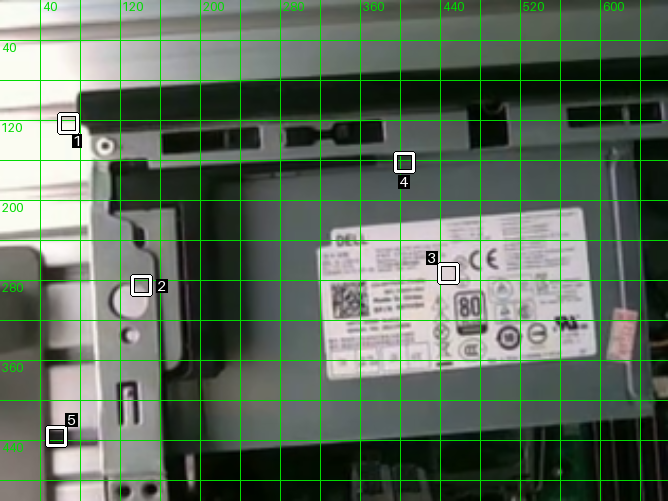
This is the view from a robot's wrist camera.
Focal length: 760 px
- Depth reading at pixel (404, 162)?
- 21 cm
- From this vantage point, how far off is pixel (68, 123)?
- 37 cm
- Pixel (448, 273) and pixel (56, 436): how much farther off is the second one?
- 16 cm
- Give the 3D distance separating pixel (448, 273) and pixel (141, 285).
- 8 cm
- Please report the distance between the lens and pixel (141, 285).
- 20 cm
